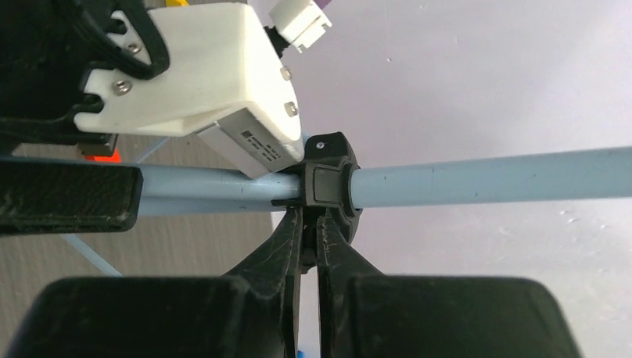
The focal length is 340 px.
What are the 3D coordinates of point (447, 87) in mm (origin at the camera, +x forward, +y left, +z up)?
(508, -199, 137)

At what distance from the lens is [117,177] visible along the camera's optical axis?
0.377ft

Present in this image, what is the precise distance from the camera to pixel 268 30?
0.137m

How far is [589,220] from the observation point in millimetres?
465

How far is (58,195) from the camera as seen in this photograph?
107 mm

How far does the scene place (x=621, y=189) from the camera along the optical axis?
0.116m

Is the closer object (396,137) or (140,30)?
(140,30)

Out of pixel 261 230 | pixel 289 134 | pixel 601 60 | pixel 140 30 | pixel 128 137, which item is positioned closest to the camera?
pixel 140 30

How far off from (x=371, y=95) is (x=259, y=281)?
1.686 ft

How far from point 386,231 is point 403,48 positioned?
297 millimetres

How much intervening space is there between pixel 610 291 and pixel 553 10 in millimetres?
393

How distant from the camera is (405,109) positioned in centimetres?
53.5

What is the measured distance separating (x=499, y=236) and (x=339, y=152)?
450mm

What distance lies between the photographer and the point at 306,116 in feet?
1.957

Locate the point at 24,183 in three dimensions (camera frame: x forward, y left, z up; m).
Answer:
(0.105, 0.092, -0.001)

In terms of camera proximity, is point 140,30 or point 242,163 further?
point 242,163

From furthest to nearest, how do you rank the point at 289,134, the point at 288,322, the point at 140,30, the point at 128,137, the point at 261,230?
the point at 261,230 > the point at 128,137 > the point at 289,134 > the point at 140,30 > the point at 288,322

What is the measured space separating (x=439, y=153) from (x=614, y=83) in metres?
0.231

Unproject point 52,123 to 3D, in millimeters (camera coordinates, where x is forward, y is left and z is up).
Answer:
(95, 75, 16)

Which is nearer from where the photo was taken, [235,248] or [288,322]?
[288,322]

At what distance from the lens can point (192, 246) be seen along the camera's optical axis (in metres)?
0.433

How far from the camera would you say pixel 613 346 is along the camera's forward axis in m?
0.473

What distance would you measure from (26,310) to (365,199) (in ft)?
0.961
